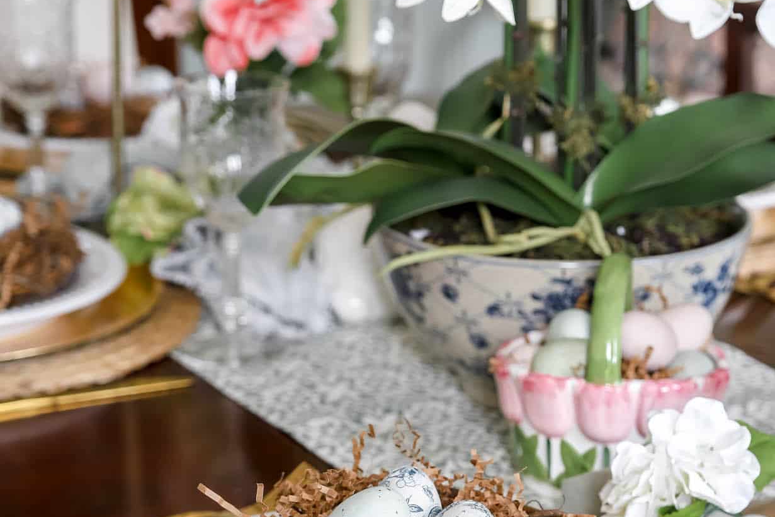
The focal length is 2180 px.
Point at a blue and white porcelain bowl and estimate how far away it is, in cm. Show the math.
Location: (536, 294)
Edges: (403, 313), (739, 265)
Size in the image = sqrt((739 - 403)^2 + (313 - 265)^2) = 339 px
Real size ≈ 24.6 cm
Distance = focal length * real size / size in the image = 2180 * 24.6 / 339 = 158.2 cm
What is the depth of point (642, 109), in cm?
165.0
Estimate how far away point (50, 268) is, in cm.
176.1
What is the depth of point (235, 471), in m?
1.513
